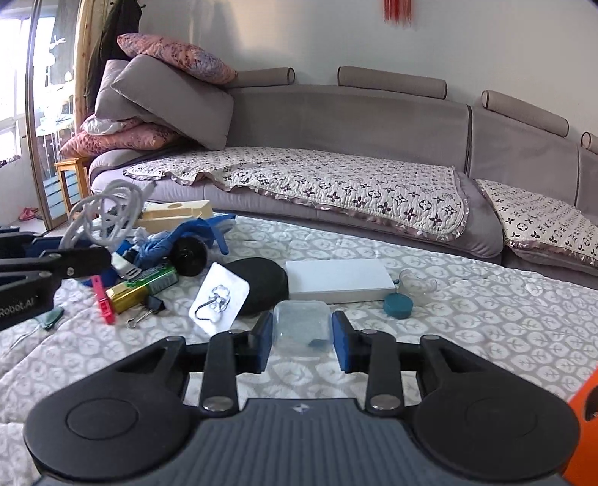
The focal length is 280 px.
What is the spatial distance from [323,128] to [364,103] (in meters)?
0.22

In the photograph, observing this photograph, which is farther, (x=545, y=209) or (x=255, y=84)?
(x=255, y=84)

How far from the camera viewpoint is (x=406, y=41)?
99.1 cm

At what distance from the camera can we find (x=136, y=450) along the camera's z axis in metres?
0.04

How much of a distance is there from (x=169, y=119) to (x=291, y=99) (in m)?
0.56

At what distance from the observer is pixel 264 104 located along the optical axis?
125.3cm

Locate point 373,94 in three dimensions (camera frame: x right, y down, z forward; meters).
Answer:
(0.321, -0.653, 1.092)

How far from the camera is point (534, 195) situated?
0.83 m

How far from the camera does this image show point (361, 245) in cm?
30.3

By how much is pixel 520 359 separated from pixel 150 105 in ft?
4.10

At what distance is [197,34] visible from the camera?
1260mm

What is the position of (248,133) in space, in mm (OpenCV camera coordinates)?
(-250, -546, 1323)

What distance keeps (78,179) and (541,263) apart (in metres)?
1.81

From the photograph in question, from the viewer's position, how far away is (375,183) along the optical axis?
68.4 cm

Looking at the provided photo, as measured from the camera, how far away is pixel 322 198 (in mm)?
656

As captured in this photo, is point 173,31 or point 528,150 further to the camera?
point 173,31

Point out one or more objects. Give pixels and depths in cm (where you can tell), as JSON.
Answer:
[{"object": "small clear plastic box", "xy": [301, 327]}, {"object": "white box", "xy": [339, 280], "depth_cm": 23.1}, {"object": "sofa", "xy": [337, 120], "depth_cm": 118.1}]

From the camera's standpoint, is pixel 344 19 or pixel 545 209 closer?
pixel 545 209
